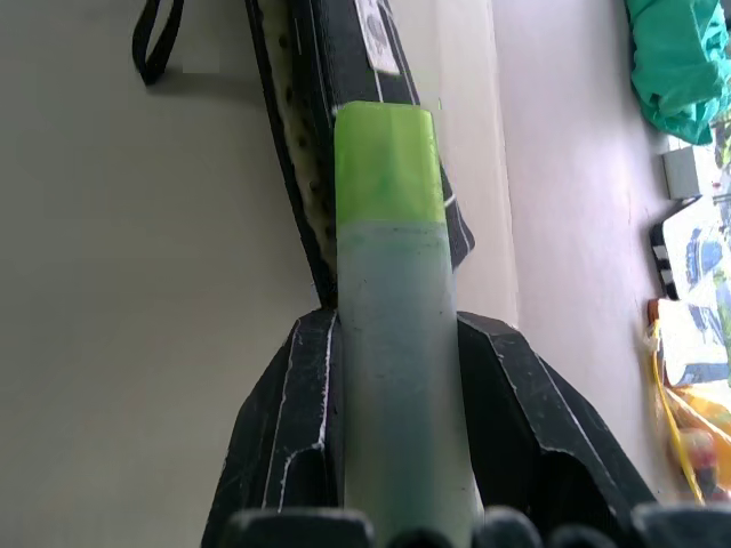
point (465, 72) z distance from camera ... 0.26 m
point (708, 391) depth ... 0.37 m
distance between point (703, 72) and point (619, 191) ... 0.14 m
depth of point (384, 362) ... 0.08 m
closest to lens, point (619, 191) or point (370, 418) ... point (370, 418)
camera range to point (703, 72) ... 0.40 m
